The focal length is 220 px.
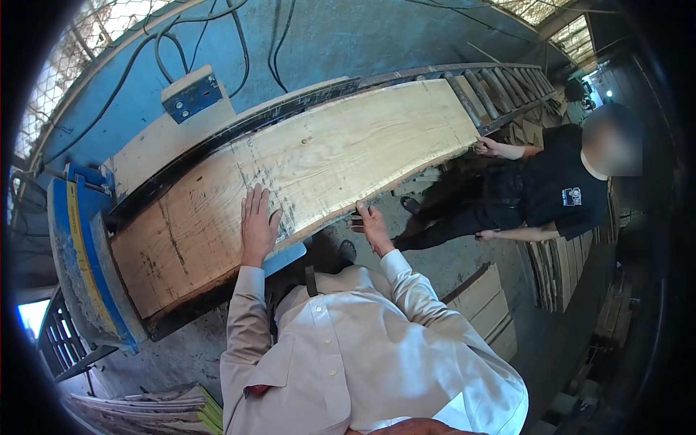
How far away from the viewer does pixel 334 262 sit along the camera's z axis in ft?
4.841

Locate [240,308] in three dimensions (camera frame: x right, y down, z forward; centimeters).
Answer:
(-23.4, 19.0, 40.6)

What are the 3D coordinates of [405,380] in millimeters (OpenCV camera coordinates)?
(64, 184, 199)

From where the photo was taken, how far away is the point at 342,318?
1.223 ft

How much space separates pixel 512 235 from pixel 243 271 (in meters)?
0.989

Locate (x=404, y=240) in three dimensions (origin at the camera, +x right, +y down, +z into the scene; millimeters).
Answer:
(378, 146, 1510)

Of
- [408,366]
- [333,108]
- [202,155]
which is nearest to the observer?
[408,366]

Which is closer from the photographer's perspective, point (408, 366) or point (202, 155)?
point (408, 366)

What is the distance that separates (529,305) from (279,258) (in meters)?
2.847

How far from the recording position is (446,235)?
1101 mm

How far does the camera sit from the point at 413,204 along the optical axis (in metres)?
1.609

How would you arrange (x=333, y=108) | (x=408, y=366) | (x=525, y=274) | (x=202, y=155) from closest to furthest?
1. (x=408, y=366)
2. (x=202, y=155)
3. (x=333, y=108)
4. (x=525, y=274)

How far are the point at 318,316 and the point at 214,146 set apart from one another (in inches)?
20.94

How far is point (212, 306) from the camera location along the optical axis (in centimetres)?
54.3

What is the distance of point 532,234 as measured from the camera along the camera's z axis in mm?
680

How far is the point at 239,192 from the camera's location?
21.09 inches

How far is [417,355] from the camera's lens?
0.786 feet

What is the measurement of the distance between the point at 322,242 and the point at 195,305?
3.367ft

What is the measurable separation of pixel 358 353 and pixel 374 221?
1.169 feet

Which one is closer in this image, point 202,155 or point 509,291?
point 202,155

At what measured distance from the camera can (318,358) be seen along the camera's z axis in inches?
10.59

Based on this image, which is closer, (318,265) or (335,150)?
(335,150)

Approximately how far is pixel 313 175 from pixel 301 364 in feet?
1.518
